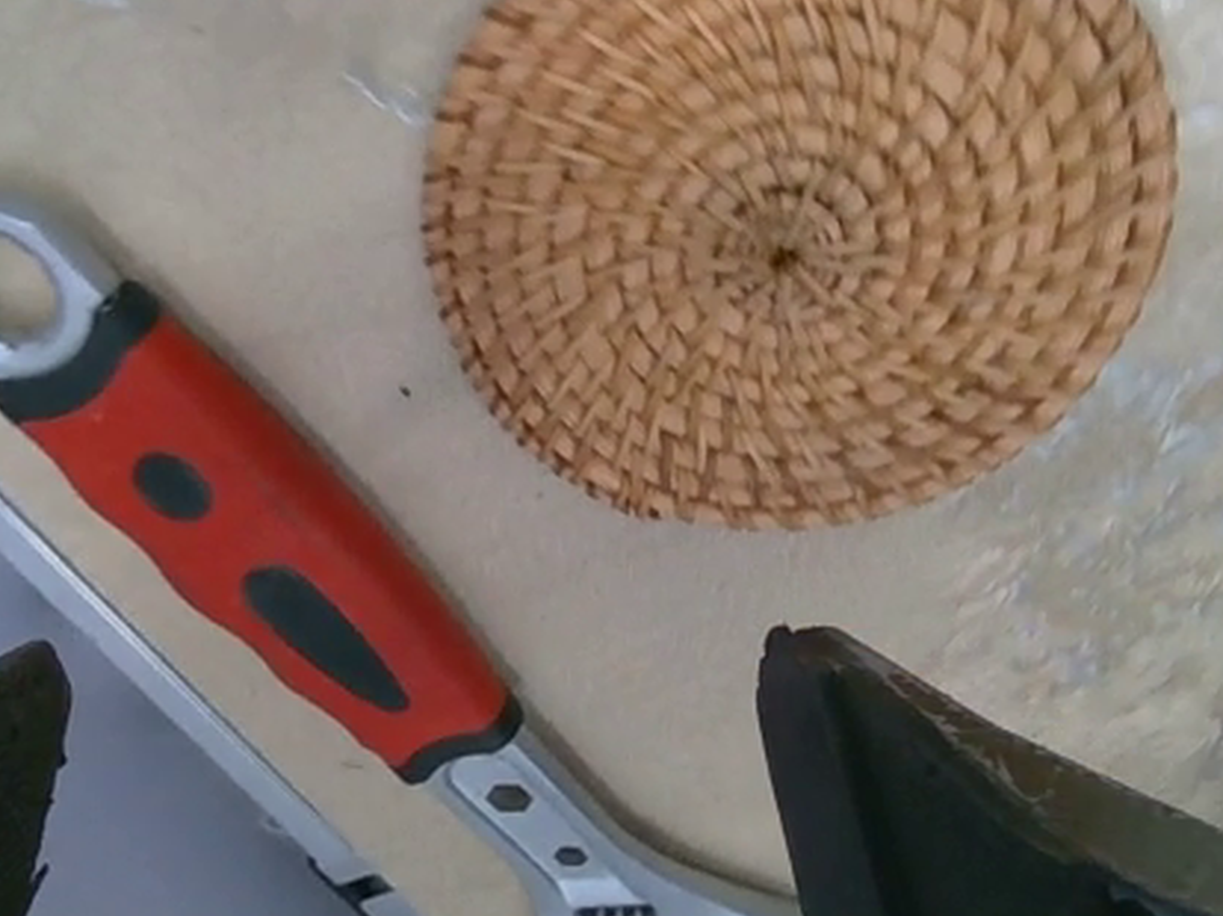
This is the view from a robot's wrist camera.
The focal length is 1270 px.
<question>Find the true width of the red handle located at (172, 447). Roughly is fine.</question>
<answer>3 cm or so.</answer>
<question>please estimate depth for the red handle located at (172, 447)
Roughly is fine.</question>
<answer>I'd estimate 20 cm.</answer>
